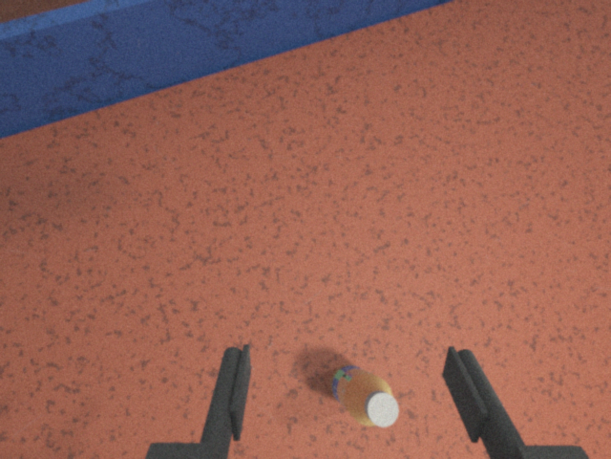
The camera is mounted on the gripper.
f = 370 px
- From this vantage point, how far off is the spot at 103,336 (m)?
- 0.485 m
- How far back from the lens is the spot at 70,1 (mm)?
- 1522 mm
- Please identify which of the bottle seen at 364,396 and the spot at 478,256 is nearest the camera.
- the bottle seen at 364,396
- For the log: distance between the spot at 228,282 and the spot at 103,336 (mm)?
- 171 mm
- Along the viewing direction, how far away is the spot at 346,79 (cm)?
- 61.5 cm
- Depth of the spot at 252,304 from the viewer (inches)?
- 20.2 in
